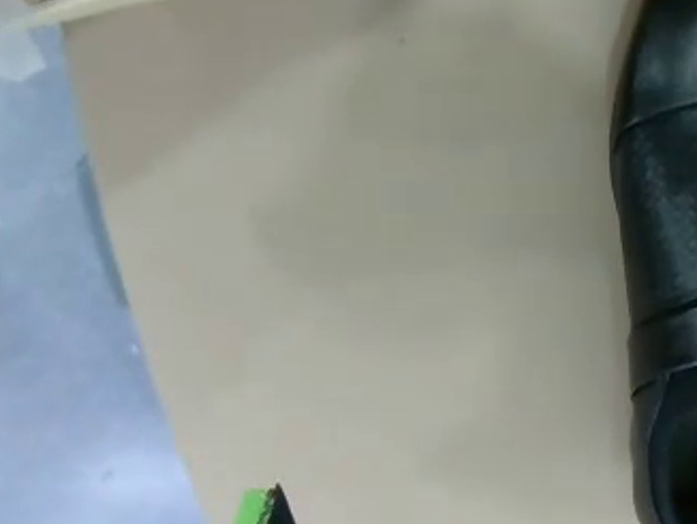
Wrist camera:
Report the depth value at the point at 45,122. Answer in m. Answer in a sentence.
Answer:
The depth of the point at 45,122 is 1.286 m.
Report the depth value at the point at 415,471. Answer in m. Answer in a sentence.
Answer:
The depth of the point at 415,471 is 0.403 m.
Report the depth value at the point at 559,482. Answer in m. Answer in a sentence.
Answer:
The depth of the point at 559,482 is 0.392 m.
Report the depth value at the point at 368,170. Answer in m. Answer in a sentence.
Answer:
The depth of the point at 368,170 is 0.347 m.
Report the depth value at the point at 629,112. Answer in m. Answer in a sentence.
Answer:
The depth of the point at 629,112 is 0.291 m.
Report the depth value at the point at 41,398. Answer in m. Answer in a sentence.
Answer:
The depth of the point at 41,398 is 1.502 m.
